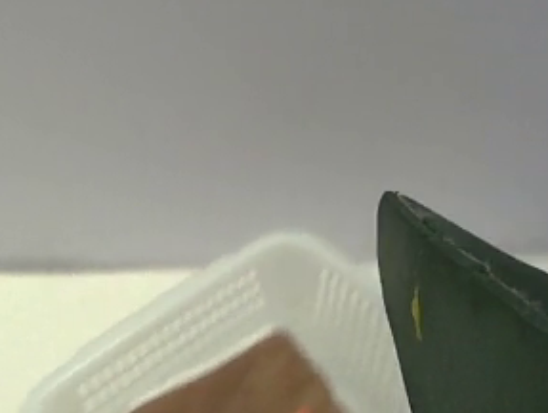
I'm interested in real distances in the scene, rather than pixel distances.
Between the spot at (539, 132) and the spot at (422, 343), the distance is 0.540 meters.
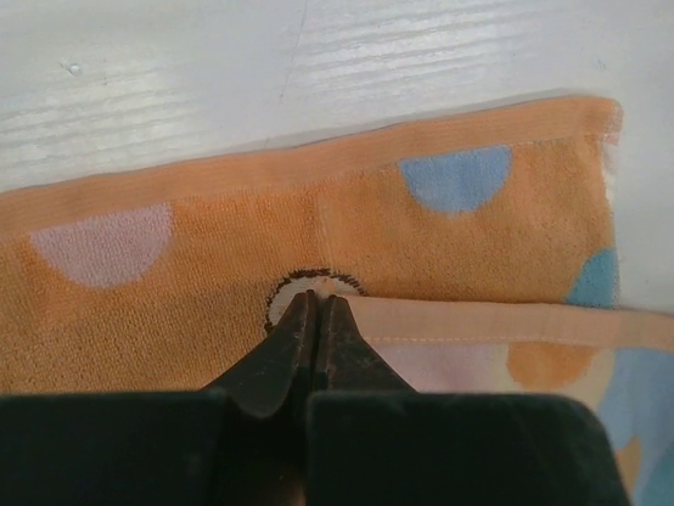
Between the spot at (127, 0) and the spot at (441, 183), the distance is 0.108 meters.
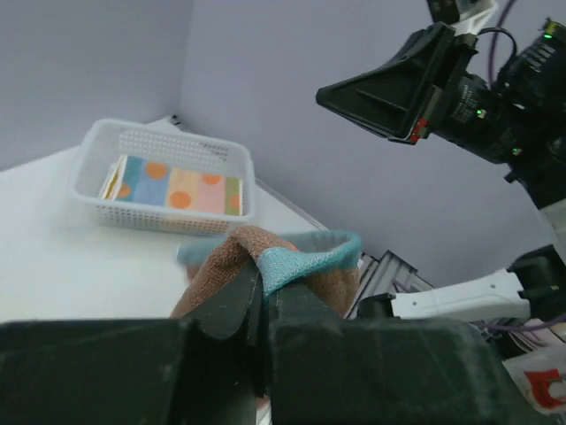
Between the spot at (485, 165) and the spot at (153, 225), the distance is 0.668 meters.
